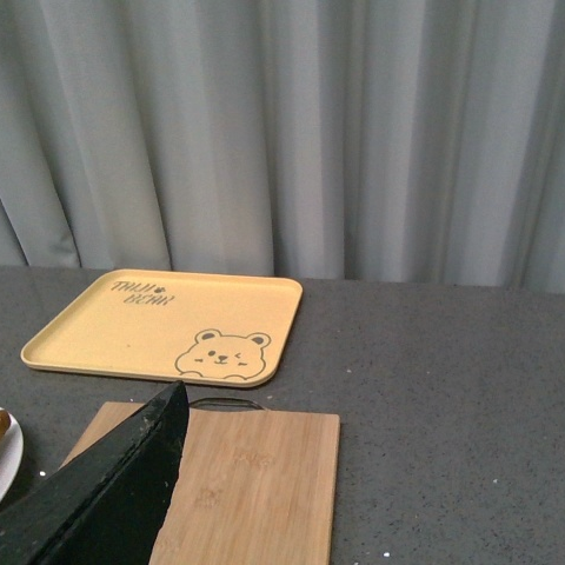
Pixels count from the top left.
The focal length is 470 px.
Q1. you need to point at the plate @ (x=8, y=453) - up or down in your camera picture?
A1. Down from the camera's view.

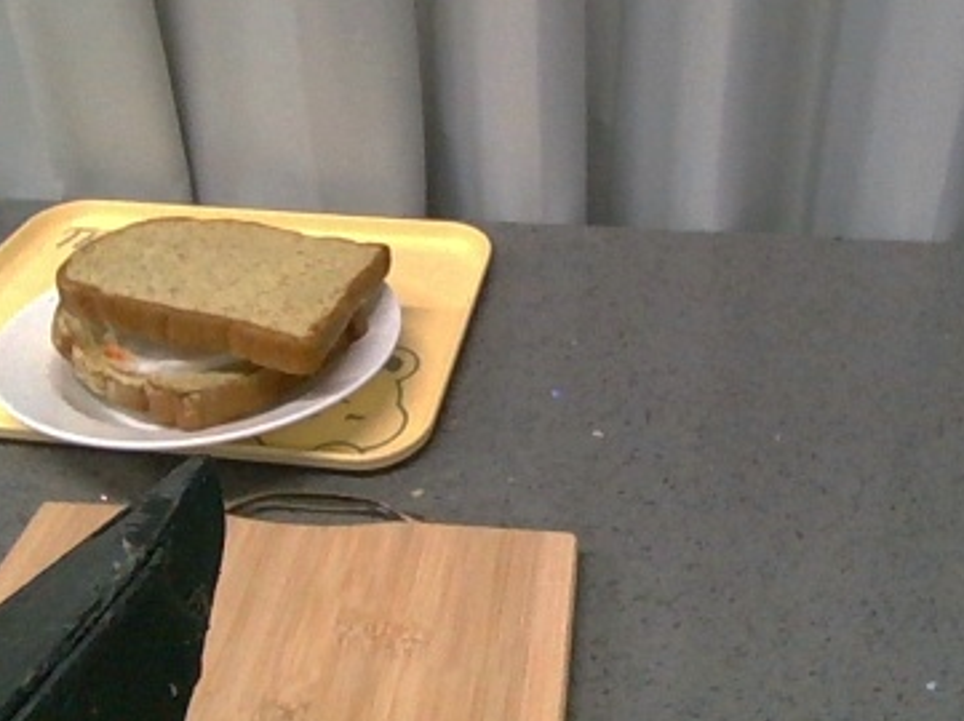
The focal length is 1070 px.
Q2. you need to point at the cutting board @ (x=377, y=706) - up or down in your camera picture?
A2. Down from the camera's view.

